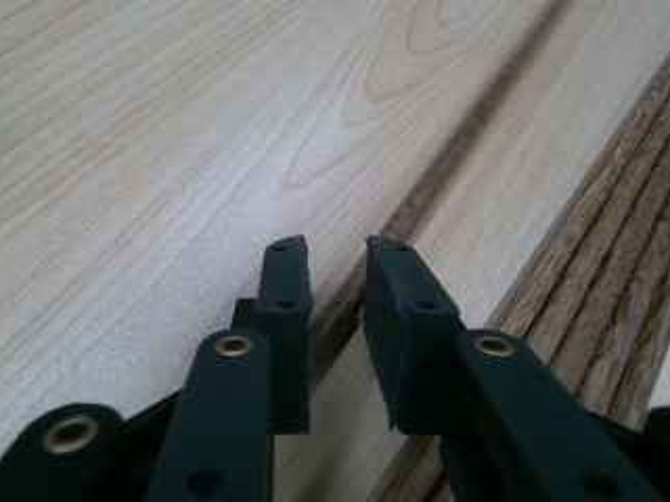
Measure the straight-line distance from the spot at pixel (421, 337) to the chopstick at (476, 116). 0.103 m
Measure the straight-line distance from the spot at pixel (467, 337) to the spot at pixel (1, 268). 0.111 m
Measure the straight-line distance from the spot at pixel (549, 360) to the spot at pixel (438, 333). 0.052 m
Measure the straight-line distance from the spot at pixel (463, 283) to the spot at pixel (614, 28). 0.136 m
What's the distance to the spot at pixel (463, 283) from the camera position? 0.121 m
